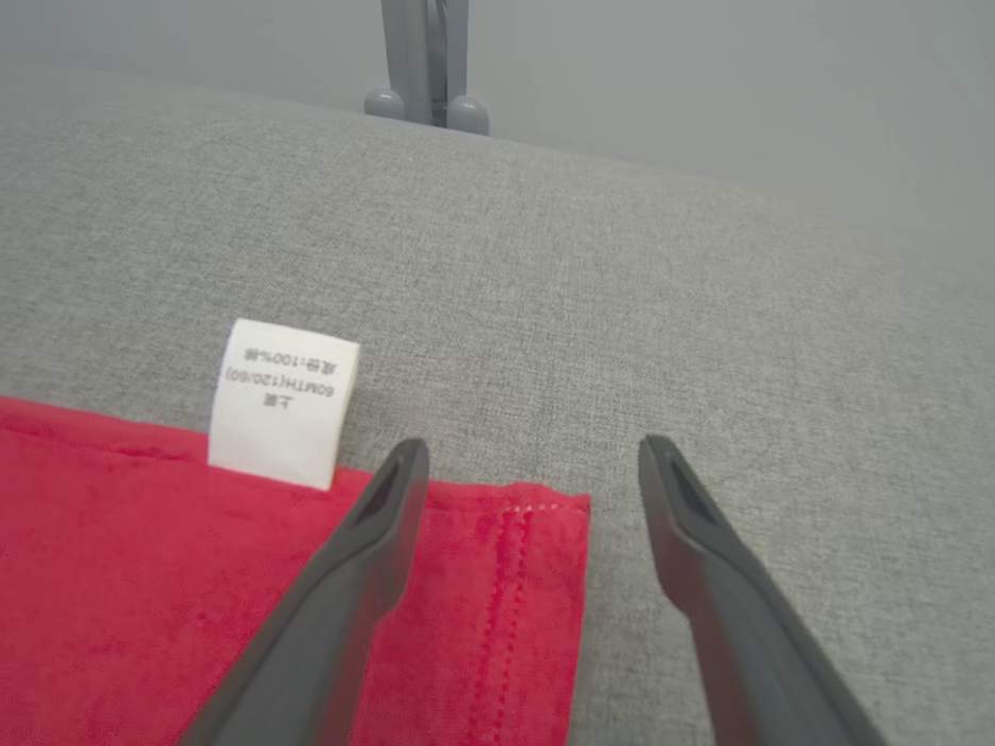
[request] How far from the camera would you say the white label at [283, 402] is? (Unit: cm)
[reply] about 10.2cm
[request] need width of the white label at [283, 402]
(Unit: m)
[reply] about 0.025m
